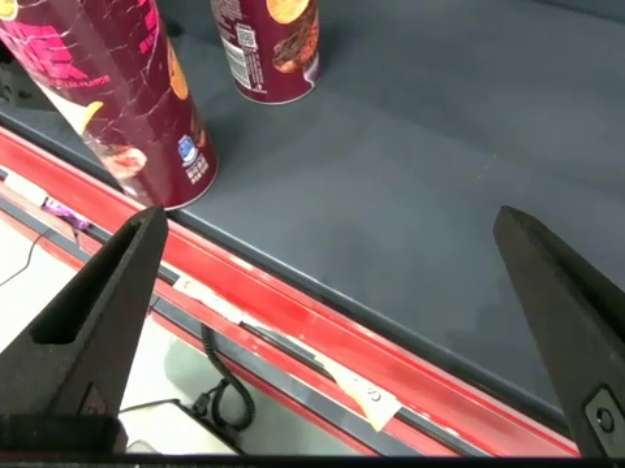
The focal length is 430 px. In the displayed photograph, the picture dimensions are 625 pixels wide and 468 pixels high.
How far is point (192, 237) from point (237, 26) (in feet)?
0.416

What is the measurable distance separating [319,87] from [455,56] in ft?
0.338

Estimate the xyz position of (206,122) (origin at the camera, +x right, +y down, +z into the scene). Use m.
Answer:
(-0.076, -0.078, 0.299)

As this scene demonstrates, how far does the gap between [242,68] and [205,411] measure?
3.330 ft

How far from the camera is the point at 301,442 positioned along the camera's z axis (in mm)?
1044

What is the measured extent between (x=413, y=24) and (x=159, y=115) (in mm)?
232

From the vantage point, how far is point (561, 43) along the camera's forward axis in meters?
0.320

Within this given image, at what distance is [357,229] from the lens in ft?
0.829

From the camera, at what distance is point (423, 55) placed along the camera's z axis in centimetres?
31.8

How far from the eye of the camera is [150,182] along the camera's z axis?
9.05 inches

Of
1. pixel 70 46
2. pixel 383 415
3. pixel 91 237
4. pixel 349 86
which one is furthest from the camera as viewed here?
pixel 91 237

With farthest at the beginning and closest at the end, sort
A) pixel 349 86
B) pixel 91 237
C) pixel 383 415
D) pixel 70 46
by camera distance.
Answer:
pixel 91 237
pixel 383 415
pixel 349 86
pixel 70 46

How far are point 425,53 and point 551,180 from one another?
0.130 meters

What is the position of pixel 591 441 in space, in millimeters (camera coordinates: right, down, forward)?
(54, 40, 84)

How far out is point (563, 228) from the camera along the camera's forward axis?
9.80 inches

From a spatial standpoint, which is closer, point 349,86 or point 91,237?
point 349,86

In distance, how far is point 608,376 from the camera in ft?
0.257

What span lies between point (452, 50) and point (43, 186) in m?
0.328

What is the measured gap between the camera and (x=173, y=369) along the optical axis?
1.125 metres

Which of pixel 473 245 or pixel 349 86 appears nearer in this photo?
pixel 473 245

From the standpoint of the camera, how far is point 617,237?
0.246 meters

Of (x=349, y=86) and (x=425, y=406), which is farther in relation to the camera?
(x=349, y=86)

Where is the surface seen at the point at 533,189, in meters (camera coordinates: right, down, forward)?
(0.133, -0.027, 0.262)
